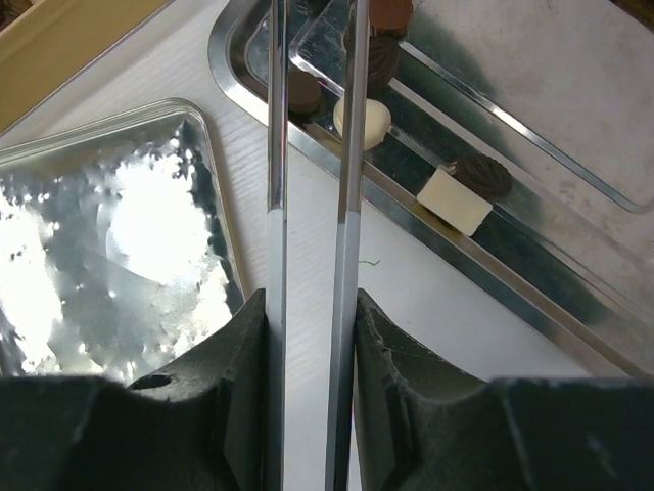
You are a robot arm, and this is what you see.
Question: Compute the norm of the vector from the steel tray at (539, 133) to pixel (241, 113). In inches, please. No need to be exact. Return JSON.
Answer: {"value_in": 7}

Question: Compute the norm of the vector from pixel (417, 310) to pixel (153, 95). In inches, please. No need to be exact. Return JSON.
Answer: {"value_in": 8}

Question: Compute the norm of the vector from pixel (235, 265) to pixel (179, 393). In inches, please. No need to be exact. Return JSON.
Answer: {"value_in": 8}

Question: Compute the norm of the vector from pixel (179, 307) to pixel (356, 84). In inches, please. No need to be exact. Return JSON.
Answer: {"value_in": 8}

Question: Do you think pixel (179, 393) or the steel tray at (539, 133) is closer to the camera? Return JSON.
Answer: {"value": "pixel (179, 393)"}

